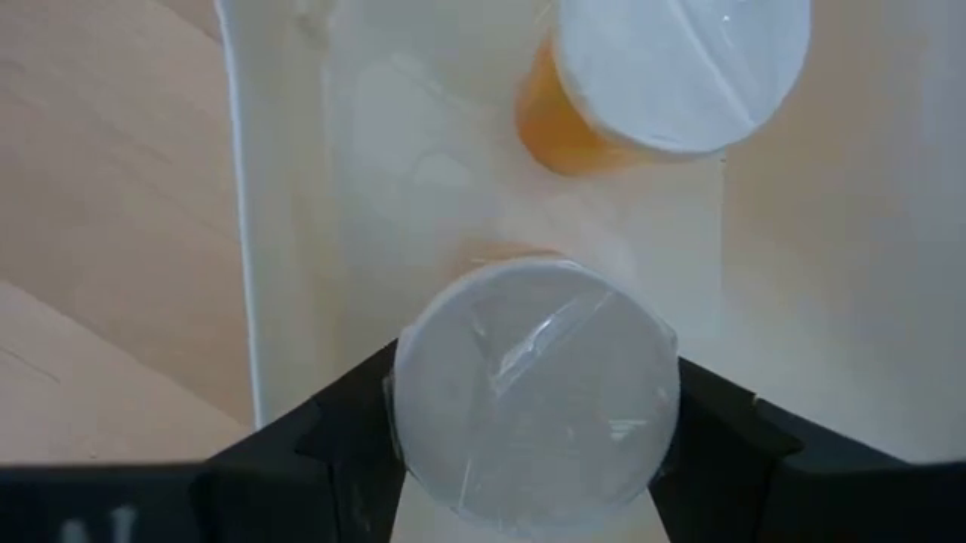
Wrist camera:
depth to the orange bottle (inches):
3.0
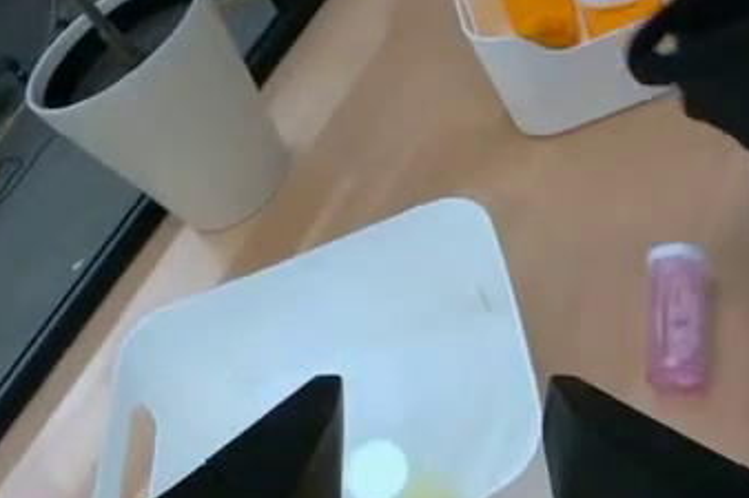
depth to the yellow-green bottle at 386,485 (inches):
10.6
